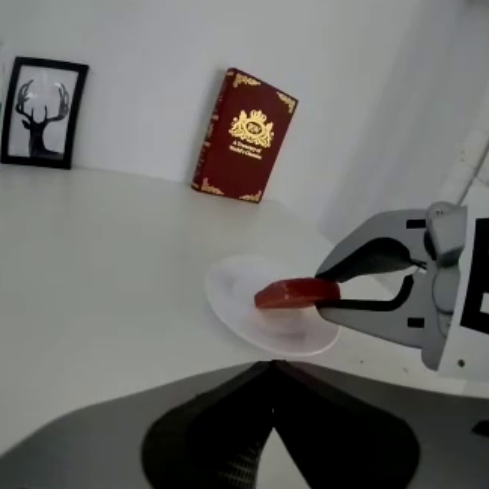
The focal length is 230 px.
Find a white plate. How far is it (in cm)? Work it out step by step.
Pixel: (233, 280)
Edges: (207, 273), (336, 338)
Size in the image = sqrt((336 - 207)**2 + (338 - 273)**2) = 144 px
True size ~ 15.1 cm
Depth = focal length * true size / size in the image = 230 * 15.1 / 144 = 24.1 cm
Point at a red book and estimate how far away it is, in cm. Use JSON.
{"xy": [250, 122], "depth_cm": 46.6}
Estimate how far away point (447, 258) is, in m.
0.101
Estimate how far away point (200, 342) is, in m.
0.170
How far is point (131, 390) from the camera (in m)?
0.116
